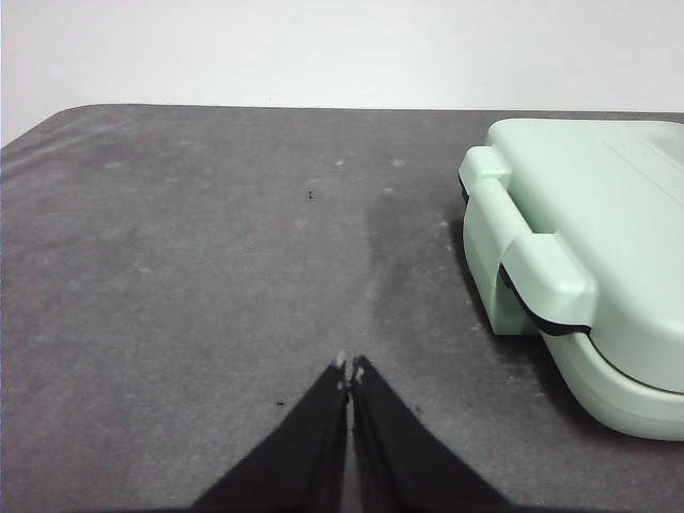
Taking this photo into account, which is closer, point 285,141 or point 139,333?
point 139,333

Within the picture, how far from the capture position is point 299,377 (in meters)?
0.273

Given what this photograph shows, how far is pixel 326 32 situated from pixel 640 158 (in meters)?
0.454

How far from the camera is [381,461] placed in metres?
0.078

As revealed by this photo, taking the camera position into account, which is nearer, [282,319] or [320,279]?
[282,319]

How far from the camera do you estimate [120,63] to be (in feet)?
2.127

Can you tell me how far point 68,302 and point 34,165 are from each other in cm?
26.2

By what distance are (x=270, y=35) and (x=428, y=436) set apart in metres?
0.651

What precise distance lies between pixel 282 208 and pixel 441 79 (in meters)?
0.368

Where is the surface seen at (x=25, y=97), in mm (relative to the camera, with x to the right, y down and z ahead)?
(-446, -219, 667)

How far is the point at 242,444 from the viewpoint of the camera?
0.238 metres

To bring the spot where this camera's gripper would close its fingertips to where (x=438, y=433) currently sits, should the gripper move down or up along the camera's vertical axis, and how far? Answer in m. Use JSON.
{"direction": "down", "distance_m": 0.059}

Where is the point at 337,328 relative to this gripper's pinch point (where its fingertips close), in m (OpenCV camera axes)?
(-0.009, 0.016, 0.184)

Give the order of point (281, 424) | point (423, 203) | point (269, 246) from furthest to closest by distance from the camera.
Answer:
point (423, 203) > point (269, 246) > point (281, 424)

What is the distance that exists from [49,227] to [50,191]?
0.239ft

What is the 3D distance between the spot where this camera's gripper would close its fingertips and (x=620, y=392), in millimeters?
140

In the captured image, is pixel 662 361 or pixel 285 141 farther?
pixel 285 141

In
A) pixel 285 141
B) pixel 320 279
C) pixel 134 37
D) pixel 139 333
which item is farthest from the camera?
pixel 134 37

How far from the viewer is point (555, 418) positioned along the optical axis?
25.3 cm

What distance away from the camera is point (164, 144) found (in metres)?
0.558

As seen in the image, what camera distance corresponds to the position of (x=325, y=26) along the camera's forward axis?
635mm

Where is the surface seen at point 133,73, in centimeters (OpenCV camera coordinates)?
(-29.1, -24.7, 65.5)

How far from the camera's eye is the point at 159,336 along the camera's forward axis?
298 mm

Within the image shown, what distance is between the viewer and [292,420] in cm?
8.9

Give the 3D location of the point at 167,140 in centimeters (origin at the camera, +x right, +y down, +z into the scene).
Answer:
(-21.5, -13.7, 57.2)

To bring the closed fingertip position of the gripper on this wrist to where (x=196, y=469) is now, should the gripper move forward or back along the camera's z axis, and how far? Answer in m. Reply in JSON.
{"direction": "forward", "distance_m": 0.103}

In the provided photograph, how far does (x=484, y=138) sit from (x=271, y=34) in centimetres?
30.7
